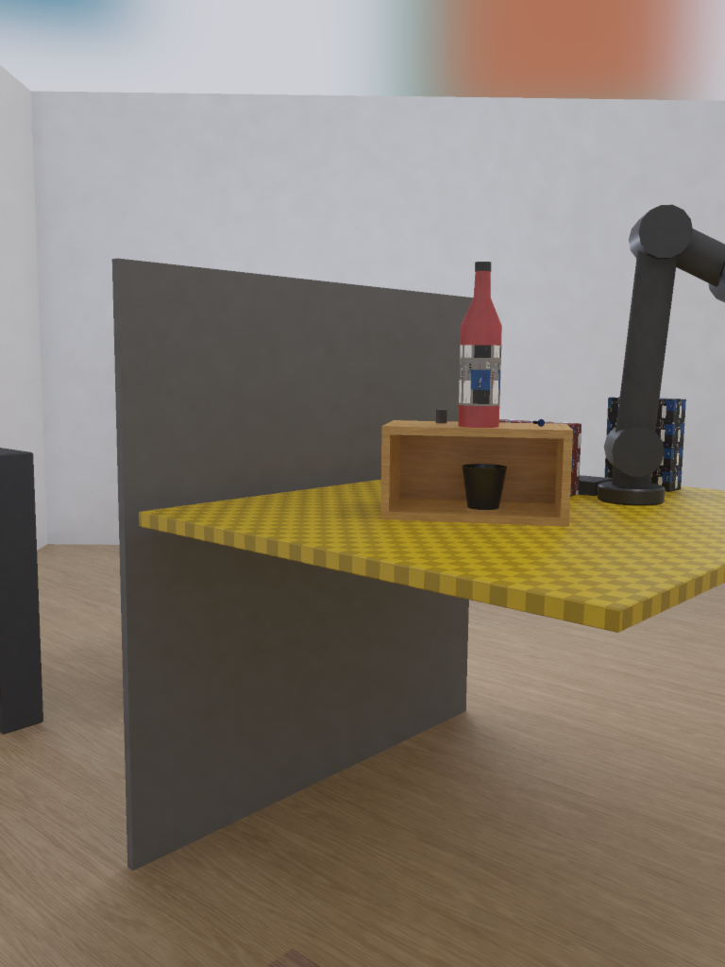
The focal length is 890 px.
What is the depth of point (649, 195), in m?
4.91
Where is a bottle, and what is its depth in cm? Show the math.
Location: (480, 357)
Endpoints: (478, 427), (483, 262)
Apparent size = √((483 - 478)² + (427 - 262)²) = 165 px
Physical size ≈ 30.0 cm
Depth = focal length · physical size / apparent size = 890 · 30.0 / 165 = 161.8 cm
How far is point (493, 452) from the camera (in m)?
1.80
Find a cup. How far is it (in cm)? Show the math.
Location: (483, 485)
Endpoints: (484, 464), (484, 509)
Apparent size = 509 - 464 = 45 px
Physical size ≈ 8.8 cm
Depth = focal length · physical size / apparent size = 890 · 8.8 / 45 = 174.0 cm
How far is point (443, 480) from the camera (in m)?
1.82
